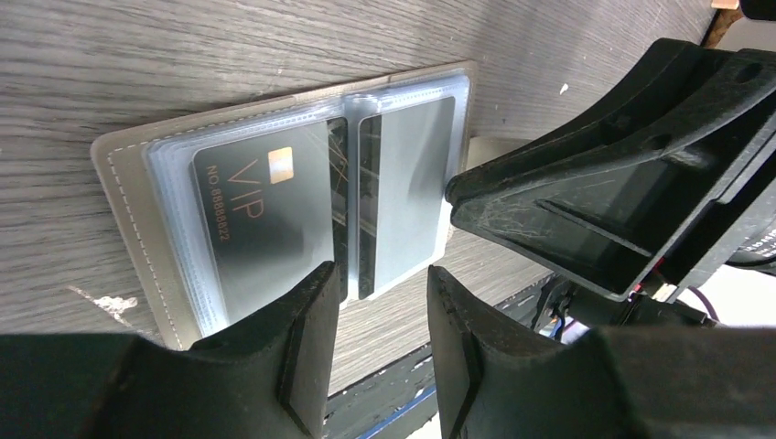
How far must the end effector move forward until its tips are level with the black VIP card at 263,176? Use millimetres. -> 10 mm
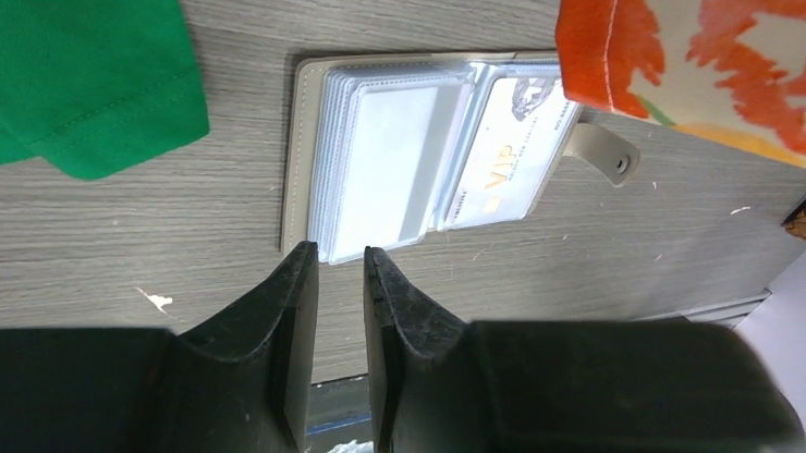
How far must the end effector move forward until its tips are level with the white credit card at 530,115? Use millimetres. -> 92 mm
